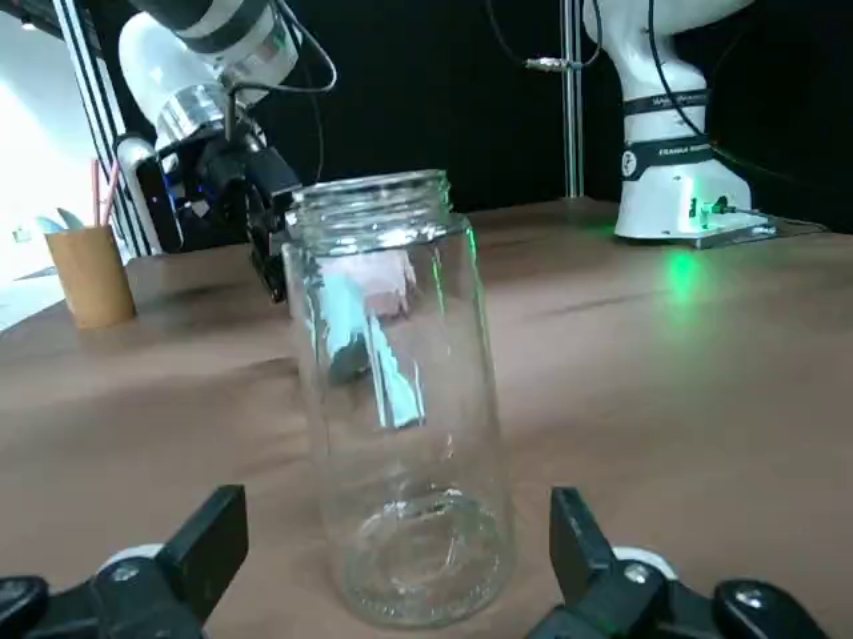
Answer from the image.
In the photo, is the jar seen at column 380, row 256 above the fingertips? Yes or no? yes
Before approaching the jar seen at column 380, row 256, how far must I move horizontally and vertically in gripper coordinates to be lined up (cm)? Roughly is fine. 1 cm left, 7 cm up
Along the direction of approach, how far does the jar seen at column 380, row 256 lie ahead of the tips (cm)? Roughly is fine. ~2 cm
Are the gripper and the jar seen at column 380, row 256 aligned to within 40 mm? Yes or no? no
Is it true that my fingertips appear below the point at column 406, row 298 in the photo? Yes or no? yes
